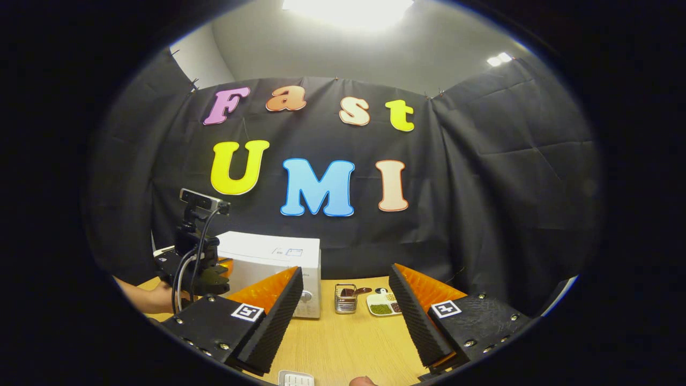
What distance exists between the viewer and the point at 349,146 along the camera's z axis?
2.766ft

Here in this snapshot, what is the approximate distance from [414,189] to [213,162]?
1081 millimetres

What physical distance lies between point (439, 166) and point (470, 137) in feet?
0.92

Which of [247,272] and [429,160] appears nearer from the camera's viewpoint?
[247,272]

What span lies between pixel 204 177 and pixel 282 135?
49.0 cm

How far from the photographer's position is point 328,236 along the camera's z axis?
0.78 meters

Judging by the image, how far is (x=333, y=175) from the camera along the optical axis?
31.99 inches

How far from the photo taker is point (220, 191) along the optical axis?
2.237ft

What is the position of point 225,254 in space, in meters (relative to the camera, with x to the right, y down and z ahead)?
(-0.330, 0.181, 0.368)

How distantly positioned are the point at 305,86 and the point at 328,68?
0.91 metres

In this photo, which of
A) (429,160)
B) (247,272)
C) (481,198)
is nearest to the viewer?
(247,272)

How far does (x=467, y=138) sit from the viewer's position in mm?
726

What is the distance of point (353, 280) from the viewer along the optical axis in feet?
2.37

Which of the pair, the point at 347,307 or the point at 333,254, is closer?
the point at 347,307

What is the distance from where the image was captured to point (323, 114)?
839 millimetres

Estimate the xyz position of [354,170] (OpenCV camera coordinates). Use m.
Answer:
(0.047, -0.146, 0.834)

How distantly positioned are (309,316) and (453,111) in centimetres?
134.3

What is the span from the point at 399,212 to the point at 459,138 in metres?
0.61

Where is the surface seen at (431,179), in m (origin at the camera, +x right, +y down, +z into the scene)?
(0.484, -0.112, 0.876)

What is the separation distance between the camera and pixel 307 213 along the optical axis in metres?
0.77

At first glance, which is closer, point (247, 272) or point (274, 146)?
point (247, 272)

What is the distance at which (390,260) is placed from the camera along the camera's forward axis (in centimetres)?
80.4

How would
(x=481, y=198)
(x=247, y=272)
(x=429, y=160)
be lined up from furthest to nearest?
(x=429, y=160), (x=481, y=198), (x=247, y=272)
